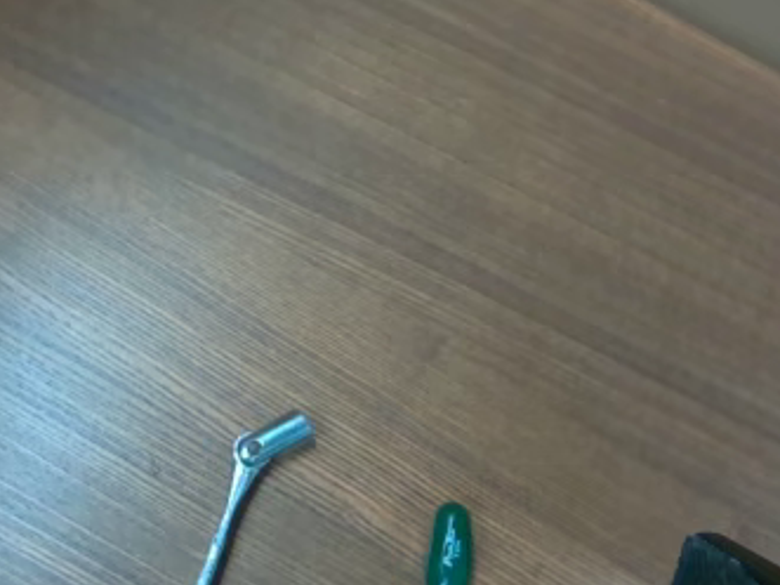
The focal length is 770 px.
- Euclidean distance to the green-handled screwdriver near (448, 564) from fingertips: 0.251 m
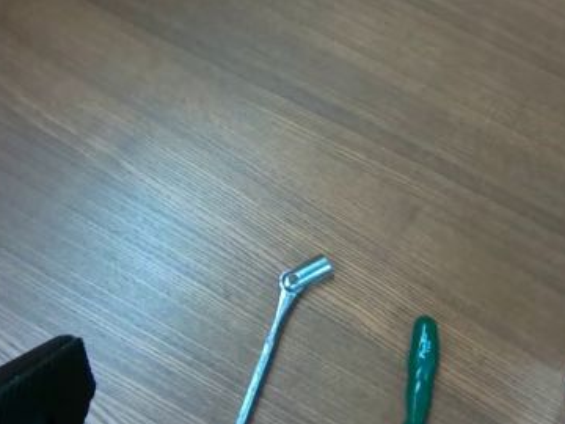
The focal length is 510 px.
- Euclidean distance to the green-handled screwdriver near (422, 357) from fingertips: 0.251 m
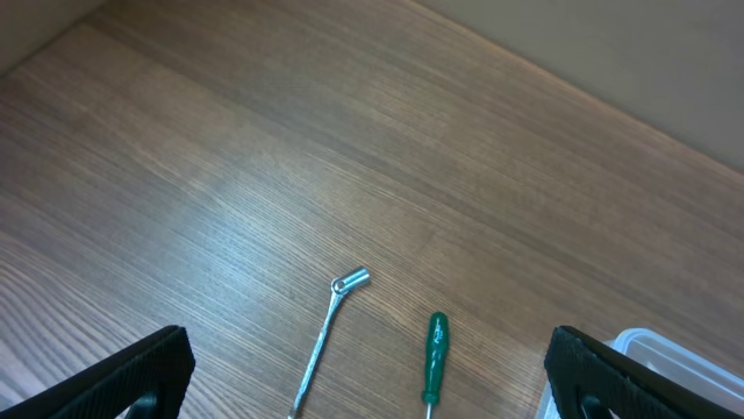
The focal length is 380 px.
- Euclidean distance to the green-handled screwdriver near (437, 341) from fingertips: 0.252 m
